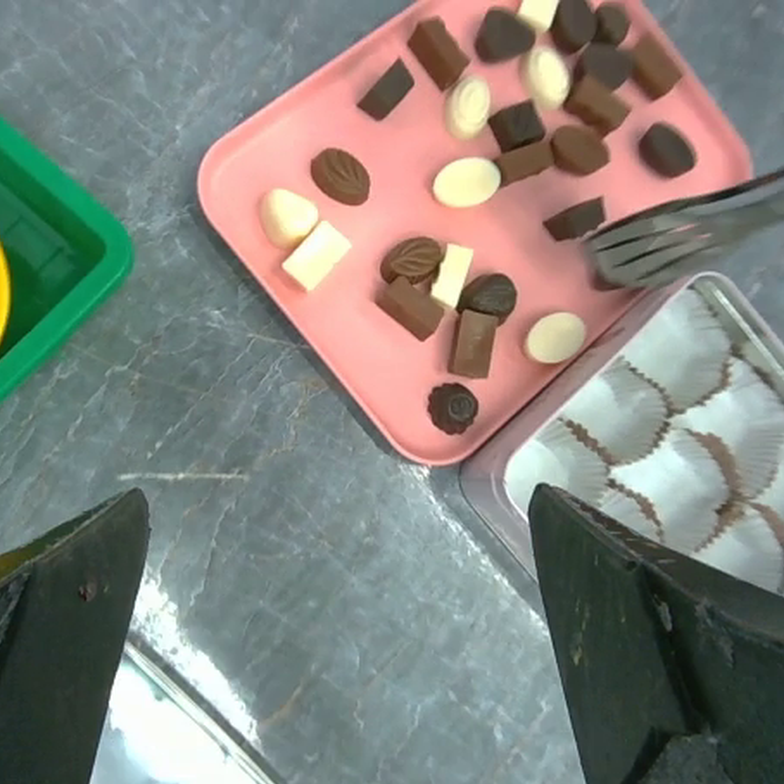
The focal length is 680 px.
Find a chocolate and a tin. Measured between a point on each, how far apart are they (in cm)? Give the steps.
Chocolate: pixel (413, 308), depth ≈ 37.0 cm
Tin: pixel (482, 489), depth ≈ 36.2 cm
Gap across the image ≈ 10.4 cm
Depth gap = 37.0 - 36.2 = 0.8 cm
Distance = √(gap across the image² + depth gap²) = √(10.4² + 0.8²) = 10.4 cm
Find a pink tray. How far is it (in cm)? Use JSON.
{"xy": [387, 216], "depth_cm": 39.2}
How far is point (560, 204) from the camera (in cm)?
41.5
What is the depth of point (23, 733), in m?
0.09
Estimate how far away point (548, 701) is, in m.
0.39
